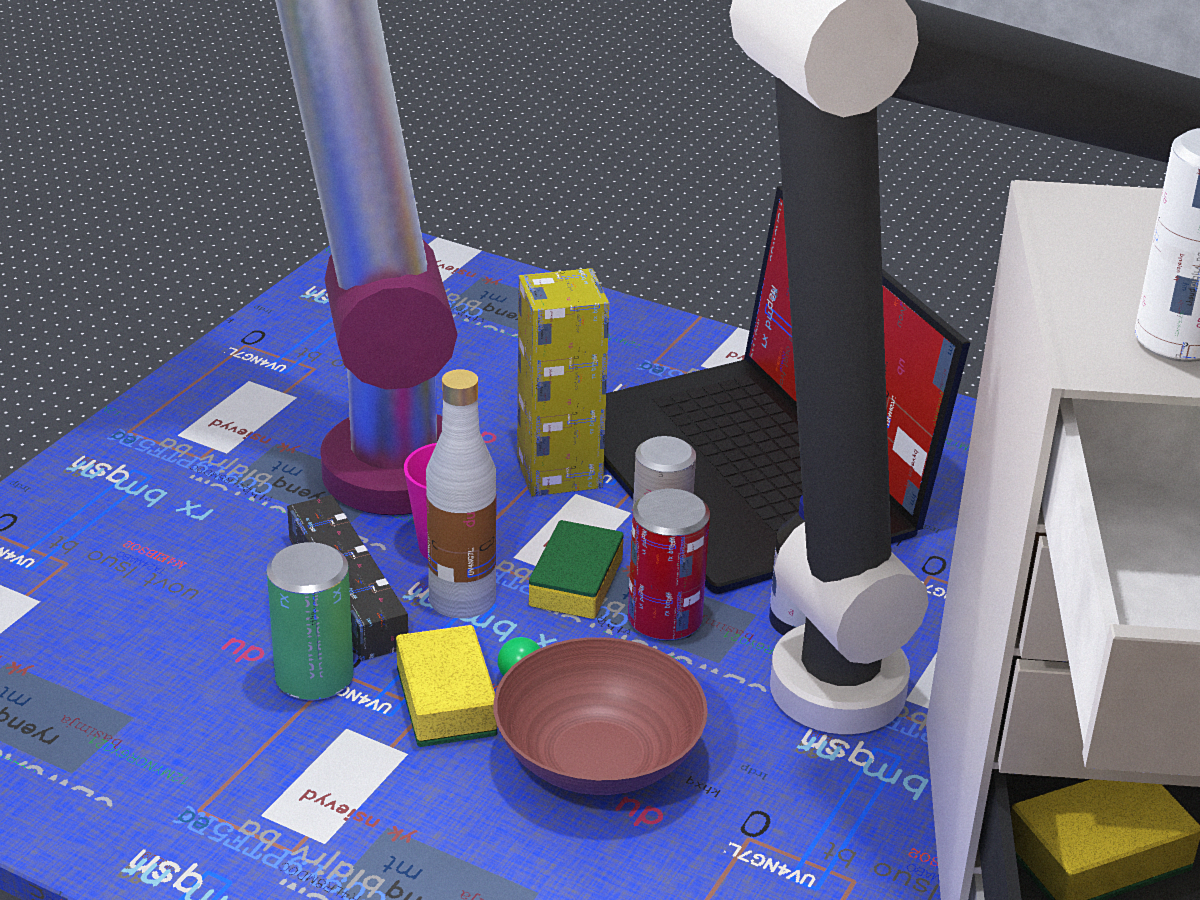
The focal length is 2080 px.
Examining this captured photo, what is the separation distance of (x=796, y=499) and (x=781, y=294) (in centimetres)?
23.9

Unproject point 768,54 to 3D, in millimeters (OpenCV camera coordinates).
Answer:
(112, -262, 1377)

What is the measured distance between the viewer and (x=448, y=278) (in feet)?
7.626

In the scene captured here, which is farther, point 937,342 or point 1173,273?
point 937,342

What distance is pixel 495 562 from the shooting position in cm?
182.8

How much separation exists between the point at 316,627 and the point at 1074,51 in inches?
29.19

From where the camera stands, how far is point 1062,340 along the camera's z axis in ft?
4.185

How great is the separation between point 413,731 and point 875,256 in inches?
21.98

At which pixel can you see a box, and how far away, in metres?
(366, 577), 1.812 metres

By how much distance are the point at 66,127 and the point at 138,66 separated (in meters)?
0.320

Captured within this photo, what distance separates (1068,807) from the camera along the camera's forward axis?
1444mm

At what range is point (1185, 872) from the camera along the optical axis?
1.453m

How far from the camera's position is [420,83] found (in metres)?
4.472

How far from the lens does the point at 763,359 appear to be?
214.4cm

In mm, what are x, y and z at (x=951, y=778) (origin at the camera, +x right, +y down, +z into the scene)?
(263, 246, 1557)

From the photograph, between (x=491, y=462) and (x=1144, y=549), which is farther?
(x=491, y=462)

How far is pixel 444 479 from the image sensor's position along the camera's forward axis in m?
1.754

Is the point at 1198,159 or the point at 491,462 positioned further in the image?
the point at 491,462
